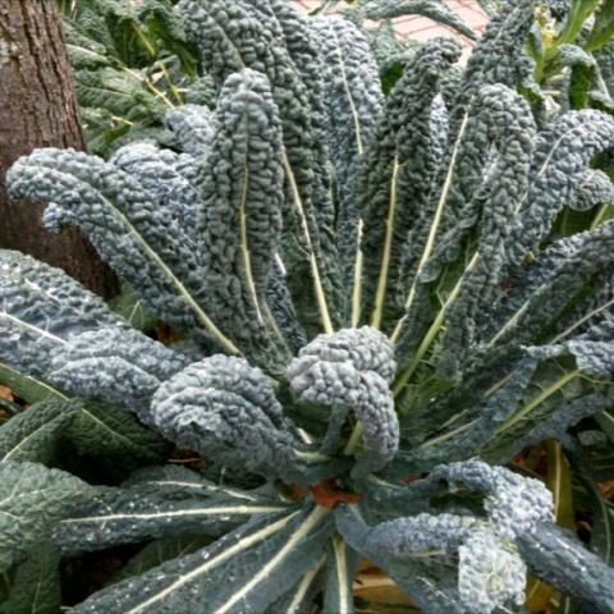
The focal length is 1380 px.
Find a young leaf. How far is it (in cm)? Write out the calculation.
Position in the image: (348, 129)
Edges: (346, 19), (356, 324)
Apparent size = √((356 − 346)² + (324 − 19)²) = 305 px
Real size ≈ 27.0 cm
Distance = focal length × real size ÷ apparent size = 1380 × 27.0 ÷ 305 = 122.2 cm
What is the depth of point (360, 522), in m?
1.103
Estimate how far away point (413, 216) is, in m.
1.120
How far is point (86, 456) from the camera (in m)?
1.265
